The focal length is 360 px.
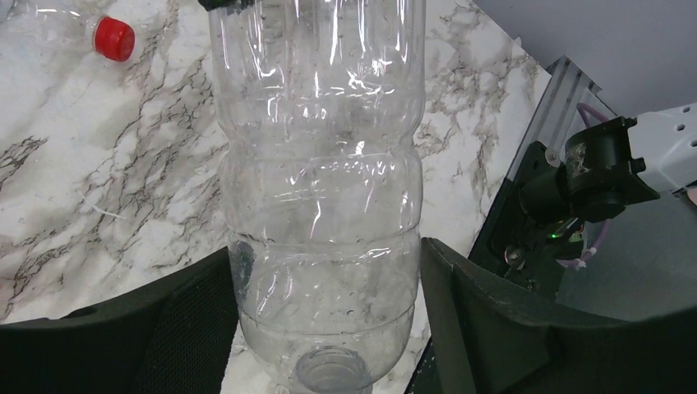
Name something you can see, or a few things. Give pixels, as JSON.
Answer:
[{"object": "clear bottle", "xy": [320, 164]}]

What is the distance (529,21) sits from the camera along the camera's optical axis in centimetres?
58.8

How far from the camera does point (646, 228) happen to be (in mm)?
548

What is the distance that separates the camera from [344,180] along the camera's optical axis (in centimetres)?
9.6

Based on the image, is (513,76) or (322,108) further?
(513,76)

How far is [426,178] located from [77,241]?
33.9 centimetres

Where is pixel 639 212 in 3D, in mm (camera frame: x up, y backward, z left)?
(-17, -554, -451)

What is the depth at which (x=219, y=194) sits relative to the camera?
1.057ft

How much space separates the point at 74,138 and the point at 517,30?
635mm

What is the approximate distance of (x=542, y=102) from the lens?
1.816 ft

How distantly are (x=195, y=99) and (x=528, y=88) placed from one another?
47.9cm

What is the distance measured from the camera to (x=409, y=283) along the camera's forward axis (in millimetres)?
117

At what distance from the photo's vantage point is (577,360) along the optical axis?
0.052 m

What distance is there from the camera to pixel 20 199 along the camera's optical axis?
264 millimetres

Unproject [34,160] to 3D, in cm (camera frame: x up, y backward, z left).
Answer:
(3.2, -27.5, 24.7)

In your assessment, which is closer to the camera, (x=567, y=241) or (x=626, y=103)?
(x=567, y=241)

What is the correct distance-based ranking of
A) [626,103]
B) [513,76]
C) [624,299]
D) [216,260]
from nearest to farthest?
[216,260]
[624,299]
[513,76]
[626,103]

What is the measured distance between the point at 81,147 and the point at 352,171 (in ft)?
0.974
